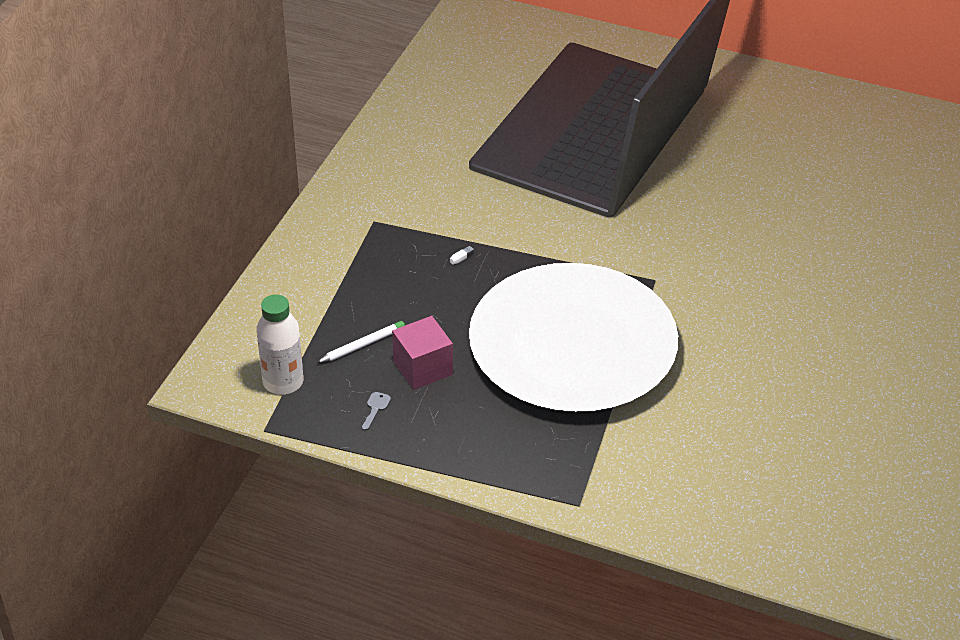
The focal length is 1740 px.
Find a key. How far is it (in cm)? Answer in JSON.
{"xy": [376, 406], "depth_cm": 193.6}
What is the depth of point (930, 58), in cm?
231.3
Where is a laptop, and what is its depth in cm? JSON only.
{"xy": [592, 115], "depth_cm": 230.1}
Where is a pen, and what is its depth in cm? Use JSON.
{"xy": [361, 343], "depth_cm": 199.8}
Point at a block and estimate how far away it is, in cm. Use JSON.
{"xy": [422, 352], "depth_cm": 193.0}
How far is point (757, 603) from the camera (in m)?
1.77
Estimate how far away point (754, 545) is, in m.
1.81
